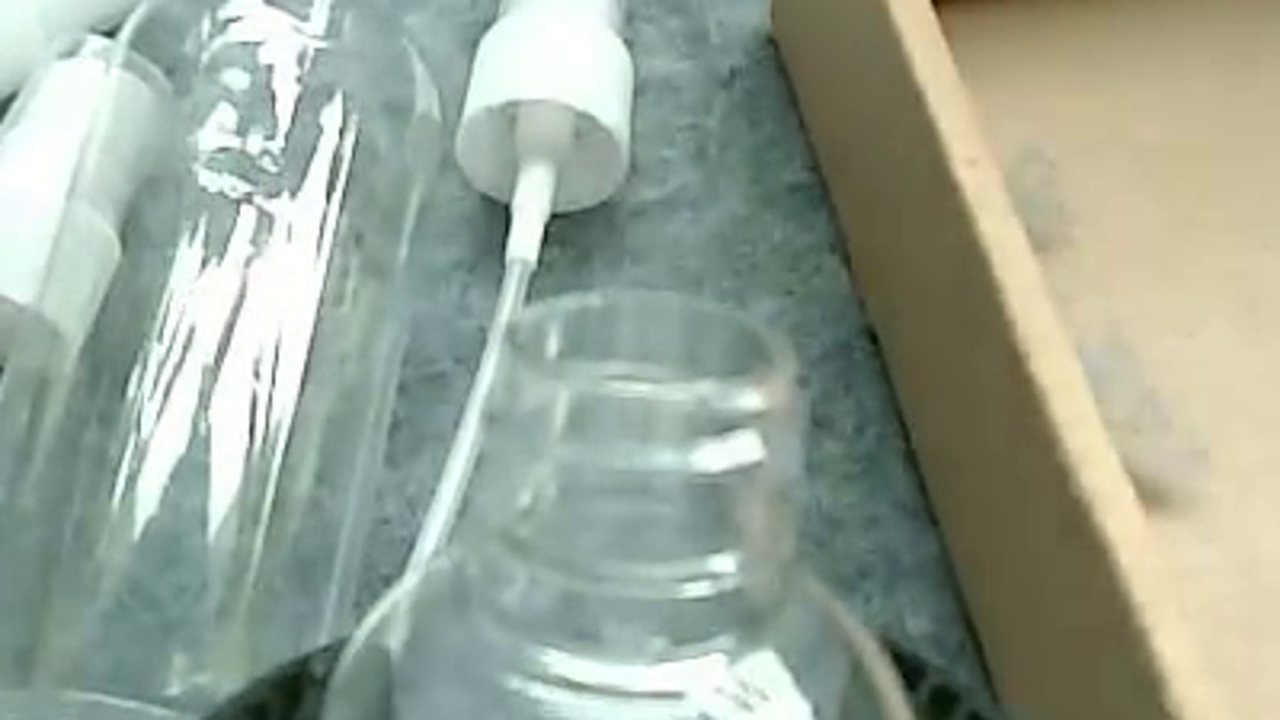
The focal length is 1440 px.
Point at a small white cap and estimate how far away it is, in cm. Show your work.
Pixel: (555, 75)
Endpoints: (485, 41), (633, 66)
Span in the image = √((633 − 485)² + (66 − 41)²) = 150 px
Physical span ≈ 2.0 cm
Depth = focal length × physical span ÷ span in the image = 1440 × 2.0 ÷ 150 = 19.2 cm
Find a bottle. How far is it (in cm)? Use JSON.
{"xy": [171, 491], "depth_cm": 18.2}
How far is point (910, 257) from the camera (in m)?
0.173
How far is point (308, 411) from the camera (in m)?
0.187
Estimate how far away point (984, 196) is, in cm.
15.5
